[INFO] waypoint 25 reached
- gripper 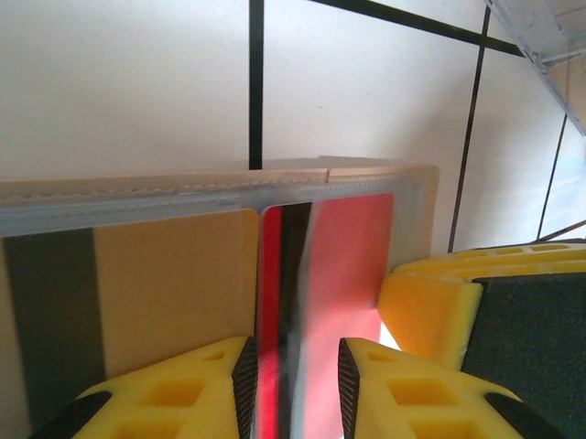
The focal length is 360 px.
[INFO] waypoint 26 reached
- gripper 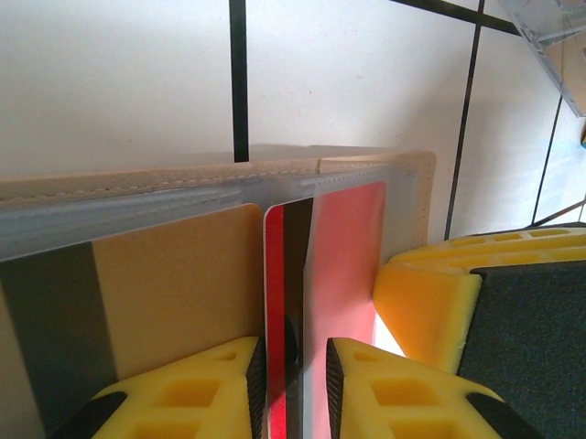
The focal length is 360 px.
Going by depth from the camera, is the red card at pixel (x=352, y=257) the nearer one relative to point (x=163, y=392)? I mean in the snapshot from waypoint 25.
no
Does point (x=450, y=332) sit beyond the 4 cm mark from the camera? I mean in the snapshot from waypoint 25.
yes
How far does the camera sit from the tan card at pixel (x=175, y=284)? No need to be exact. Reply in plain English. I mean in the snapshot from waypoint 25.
Around 8 cm.
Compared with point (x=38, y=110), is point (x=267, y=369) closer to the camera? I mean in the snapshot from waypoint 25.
no
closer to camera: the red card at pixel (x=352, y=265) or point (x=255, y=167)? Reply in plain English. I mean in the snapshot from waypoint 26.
It looks like point (x=255, y=167) is nearer.
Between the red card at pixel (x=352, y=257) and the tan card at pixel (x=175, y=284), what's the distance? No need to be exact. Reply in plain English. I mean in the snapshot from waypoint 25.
Close to 6 cm.
